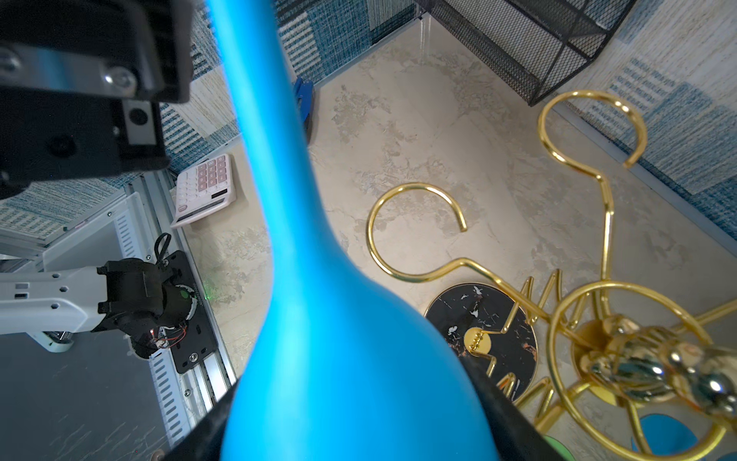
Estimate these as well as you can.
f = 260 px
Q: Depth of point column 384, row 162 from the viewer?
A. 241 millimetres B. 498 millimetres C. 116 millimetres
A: B.
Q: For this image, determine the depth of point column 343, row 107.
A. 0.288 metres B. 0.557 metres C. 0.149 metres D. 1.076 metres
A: B.
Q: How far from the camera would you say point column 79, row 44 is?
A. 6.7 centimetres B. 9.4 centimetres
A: A.
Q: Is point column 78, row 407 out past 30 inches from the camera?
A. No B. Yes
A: A.
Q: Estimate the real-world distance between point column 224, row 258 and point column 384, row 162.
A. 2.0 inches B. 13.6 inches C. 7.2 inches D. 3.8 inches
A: B.
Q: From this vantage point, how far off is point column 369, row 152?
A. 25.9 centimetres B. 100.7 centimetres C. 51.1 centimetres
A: C.
